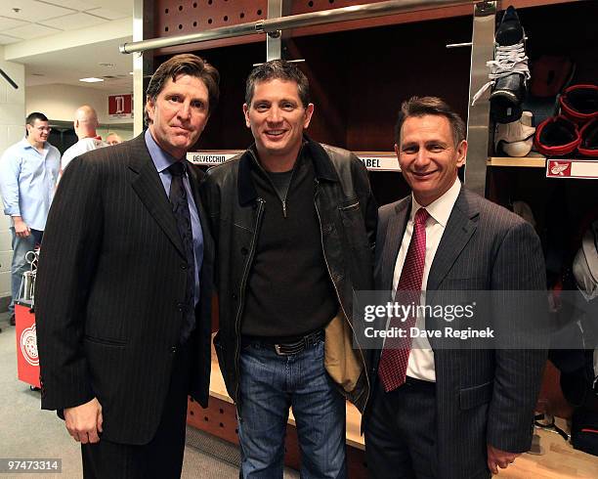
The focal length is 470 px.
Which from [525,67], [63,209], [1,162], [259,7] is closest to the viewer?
[63,209]

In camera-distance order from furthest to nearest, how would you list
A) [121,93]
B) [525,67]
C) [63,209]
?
[121,93] → [525,67] → [63,209]

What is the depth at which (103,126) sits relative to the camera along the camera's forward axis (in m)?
11.2

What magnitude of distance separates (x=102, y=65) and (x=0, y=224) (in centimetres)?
296

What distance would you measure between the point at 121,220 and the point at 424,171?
0.87 meters

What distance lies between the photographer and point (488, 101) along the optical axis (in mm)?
1645

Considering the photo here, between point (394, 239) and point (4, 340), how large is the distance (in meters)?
4.29

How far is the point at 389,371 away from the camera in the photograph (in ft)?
4.64

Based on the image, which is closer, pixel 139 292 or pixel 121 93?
pixel 139 292

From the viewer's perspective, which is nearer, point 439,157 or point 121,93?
point 439,157

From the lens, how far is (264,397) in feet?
5.19

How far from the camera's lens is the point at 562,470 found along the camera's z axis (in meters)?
1.73

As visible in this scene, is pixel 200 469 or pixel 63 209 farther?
pixel 200 469

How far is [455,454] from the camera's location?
1.30m

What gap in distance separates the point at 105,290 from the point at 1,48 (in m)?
6.45

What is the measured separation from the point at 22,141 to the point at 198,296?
453 centimetres

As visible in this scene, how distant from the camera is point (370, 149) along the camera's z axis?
2.54 metres

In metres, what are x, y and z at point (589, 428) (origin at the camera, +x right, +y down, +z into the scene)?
(1.17, 0.76, 1.88)

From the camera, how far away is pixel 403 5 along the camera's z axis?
1711mm

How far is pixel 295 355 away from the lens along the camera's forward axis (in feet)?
5.01

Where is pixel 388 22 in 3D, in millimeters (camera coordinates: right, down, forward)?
(353, -855, 1851)

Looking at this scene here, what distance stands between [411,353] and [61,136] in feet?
30.4

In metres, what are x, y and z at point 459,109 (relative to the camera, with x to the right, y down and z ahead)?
(0.78, -0.63, 2.27)
